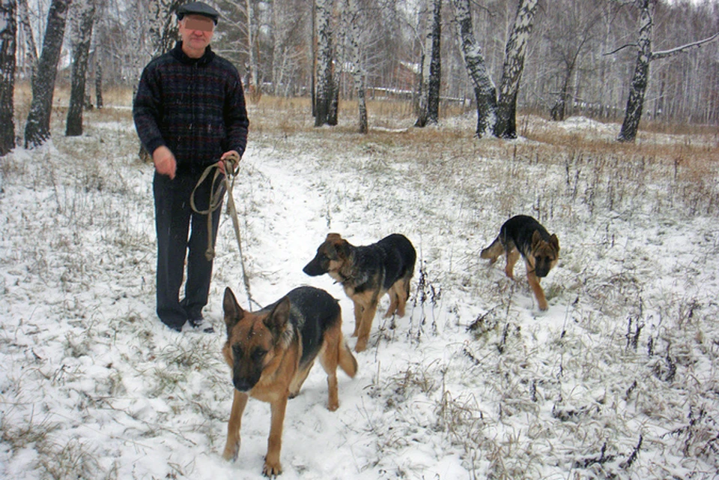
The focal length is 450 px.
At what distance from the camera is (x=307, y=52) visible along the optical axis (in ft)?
142

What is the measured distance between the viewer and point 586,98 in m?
49.8

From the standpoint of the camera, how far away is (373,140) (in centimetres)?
1427

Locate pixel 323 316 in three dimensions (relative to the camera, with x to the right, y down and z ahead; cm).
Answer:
(-28, 59, 350)

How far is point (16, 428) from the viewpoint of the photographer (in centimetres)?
280

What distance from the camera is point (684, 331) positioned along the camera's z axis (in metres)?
4.54

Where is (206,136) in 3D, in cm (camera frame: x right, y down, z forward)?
(-134, -91, 397)

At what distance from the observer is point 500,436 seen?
3250mm

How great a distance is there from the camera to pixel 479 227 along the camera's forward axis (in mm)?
7543

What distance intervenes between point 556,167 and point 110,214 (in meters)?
8.93

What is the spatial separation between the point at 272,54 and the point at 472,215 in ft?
119

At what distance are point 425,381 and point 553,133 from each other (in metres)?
15.3

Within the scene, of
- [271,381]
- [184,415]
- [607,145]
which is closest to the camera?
[271,381]

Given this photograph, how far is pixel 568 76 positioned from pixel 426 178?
790 inches

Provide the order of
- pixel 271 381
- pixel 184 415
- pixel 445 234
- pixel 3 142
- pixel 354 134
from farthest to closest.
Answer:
pixel 354 134
pixel 3 142
pixel 445 234
pixel 184 415
pixel 271 381

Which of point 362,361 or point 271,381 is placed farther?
point 362,361

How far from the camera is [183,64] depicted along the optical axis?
382 centimetres

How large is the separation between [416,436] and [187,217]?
8.85ft

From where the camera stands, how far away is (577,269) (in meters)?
6.07

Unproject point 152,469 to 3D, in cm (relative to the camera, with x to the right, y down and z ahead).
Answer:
(-127, 141, 278)

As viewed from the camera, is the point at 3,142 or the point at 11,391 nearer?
the point at 11,391

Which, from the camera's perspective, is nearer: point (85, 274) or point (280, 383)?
point (280, 383)

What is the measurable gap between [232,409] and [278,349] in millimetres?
560
